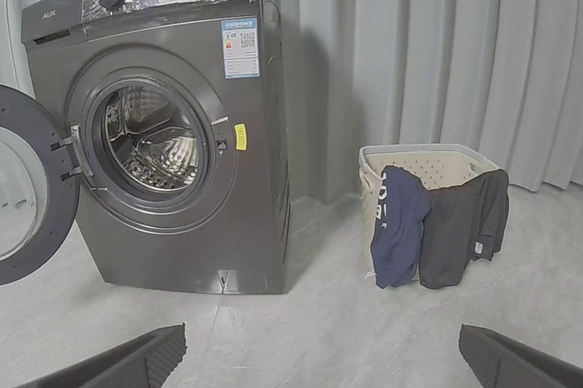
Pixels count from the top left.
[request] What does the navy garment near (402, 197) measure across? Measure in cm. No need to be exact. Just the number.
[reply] 11
